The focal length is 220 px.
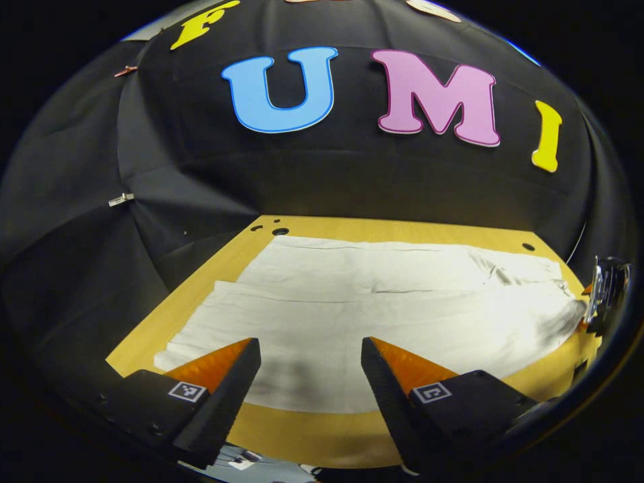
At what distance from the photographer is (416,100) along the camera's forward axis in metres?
0.364

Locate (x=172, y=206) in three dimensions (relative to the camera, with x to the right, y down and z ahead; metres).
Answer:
(-0.558, -0.151, 0.654)

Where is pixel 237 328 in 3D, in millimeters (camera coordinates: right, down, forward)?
(-142, 168, 318)

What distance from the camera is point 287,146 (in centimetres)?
54.0

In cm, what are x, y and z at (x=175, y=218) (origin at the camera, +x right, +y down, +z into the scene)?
(-55.4, -10.4, 67.5)

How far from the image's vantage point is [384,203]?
62.2 cm

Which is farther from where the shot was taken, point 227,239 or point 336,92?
point 227,239

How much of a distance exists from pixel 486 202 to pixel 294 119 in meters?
0.612

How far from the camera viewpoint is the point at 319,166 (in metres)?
0.573

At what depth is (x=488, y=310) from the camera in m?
0.291

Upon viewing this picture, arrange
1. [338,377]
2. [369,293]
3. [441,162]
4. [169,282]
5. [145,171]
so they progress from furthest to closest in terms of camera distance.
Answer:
[169,282]
[145,171]
[441,162]
[369,293]
[338,377]

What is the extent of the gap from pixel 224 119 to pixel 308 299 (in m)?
0.604

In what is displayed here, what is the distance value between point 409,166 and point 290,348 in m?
0.544

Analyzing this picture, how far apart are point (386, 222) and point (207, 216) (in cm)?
65.7

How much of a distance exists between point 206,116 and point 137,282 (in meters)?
0.735

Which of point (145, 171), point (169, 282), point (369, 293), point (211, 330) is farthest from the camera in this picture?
point (169, 282)

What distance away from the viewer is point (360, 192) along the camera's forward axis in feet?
2.013

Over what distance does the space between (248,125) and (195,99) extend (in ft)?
0.779

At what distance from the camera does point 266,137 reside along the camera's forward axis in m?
0.526

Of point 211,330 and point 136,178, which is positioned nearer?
point 211,330

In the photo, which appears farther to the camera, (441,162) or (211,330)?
(441,162)

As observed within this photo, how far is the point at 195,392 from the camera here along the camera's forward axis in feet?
0.204

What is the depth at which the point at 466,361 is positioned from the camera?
21.3 centimetres
